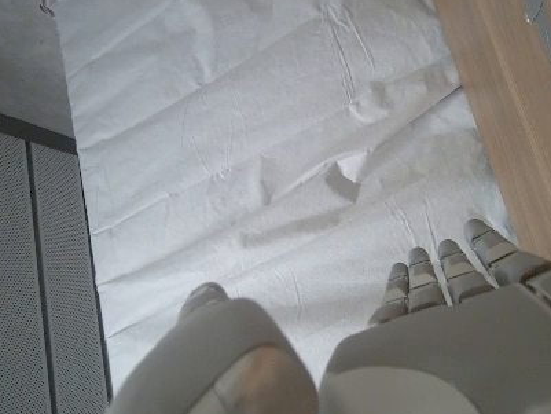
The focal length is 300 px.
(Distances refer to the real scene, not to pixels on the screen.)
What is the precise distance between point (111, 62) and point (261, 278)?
65.0cm

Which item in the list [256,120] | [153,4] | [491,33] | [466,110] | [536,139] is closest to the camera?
[536,139]

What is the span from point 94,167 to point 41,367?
854 millimetres

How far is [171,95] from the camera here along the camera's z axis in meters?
0.796

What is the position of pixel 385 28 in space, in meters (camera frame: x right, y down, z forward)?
(0.210, -0.308, 0.567)

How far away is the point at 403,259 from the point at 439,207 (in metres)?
0.106

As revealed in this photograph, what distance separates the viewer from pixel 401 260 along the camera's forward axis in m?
0.509

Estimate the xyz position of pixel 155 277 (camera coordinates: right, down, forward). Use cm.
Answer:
(-24.4, 14.1, 71.5)

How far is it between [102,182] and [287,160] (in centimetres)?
47.5

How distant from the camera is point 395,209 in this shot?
0.515 metres

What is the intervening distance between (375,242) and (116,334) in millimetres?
599

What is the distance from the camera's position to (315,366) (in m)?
0.510

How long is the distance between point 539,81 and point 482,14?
134mm

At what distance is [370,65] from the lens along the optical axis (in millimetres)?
576

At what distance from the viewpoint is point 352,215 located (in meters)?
0.542

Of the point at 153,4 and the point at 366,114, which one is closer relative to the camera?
the point at 366,114

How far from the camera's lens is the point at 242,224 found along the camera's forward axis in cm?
61.8

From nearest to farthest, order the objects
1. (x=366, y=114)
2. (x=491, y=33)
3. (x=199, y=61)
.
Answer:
(x=491, y=33), (x=366, y=114), (x=199, y=61)

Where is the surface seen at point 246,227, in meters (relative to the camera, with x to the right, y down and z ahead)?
(-0.048, 0.038, 0.608)

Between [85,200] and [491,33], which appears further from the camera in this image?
[85,200]

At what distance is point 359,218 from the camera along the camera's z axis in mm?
538

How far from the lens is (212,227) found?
2.264 ft
